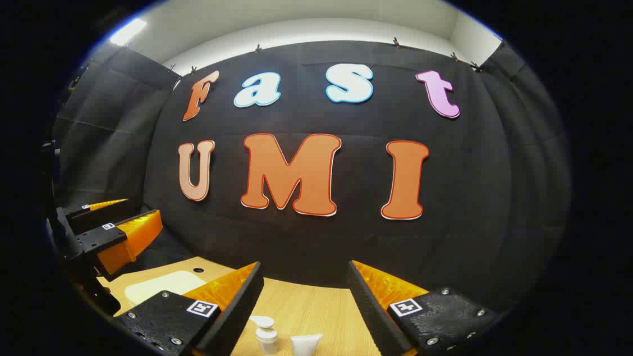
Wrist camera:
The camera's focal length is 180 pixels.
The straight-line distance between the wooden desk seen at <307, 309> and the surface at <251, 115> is 85 centimeters.
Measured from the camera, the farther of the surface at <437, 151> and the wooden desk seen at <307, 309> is the surface at <437, 151>.
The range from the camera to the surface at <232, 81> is 72 centimeters.
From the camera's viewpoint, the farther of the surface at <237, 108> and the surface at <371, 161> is the surface at <237, 108>.
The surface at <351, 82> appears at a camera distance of 61 centimeters.
